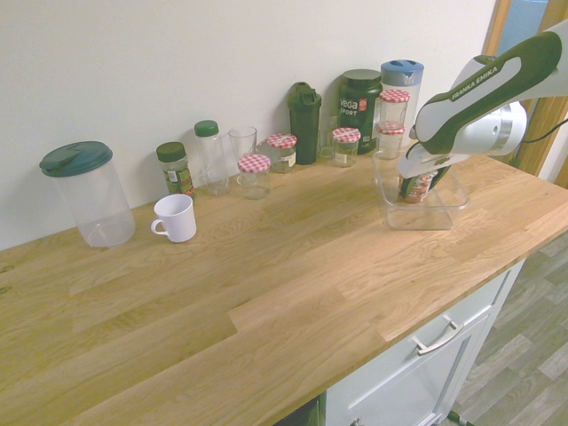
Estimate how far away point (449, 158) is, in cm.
76.8
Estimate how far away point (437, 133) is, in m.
0.559
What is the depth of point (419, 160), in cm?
71.9
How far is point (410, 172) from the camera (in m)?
0.743
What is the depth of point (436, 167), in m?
0.773
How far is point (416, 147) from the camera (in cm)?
70.6
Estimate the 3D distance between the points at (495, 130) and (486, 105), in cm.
10.9
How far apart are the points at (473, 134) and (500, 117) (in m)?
0.050
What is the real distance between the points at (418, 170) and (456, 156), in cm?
10.3
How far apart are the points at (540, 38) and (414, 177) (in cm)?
40.1
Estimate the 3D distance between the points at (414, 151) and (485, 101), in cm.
24.0
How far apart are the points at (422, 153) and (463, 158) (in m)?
0.159
